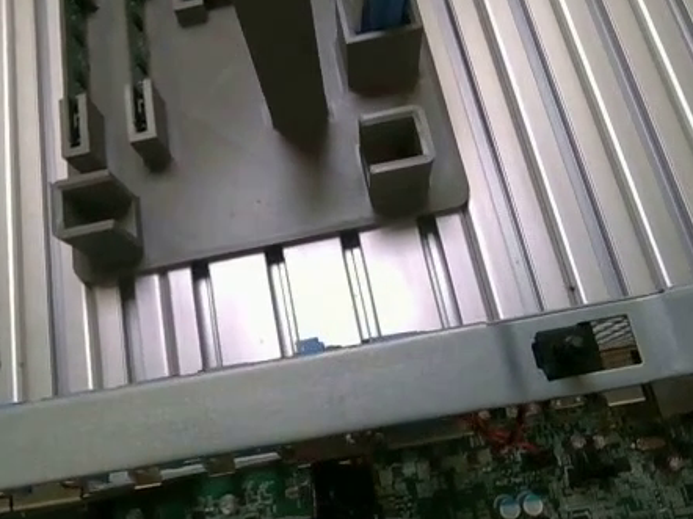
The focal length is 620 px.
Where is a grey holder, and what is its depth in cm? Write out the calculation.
Location: (397, 146)
Edges: (364, 169), (433, 154)
Apparent size = sqrt((433 - 364)**2 + (169 - 154)**2) = 71 px
Real size ~ 3.1 cm
Distance from the camera = focal length * real size / apparent size = 620 * 3.1 / 71 = 27.1 cm
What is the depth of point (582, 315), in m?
0.124
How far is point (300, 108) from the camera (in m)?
0.310
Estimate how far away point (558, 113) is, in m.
0.322
